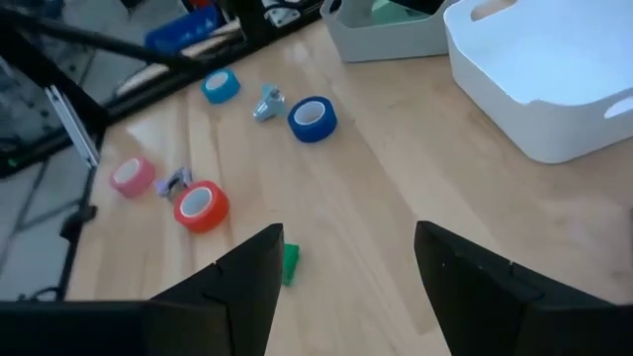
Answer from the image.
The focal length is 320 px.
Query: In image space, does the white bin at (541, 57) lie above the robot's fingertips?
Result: yes
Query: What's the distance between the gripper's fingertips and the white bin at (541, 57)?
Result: ~39.1 centimeters
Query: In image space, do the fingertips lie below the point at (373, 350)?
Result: no
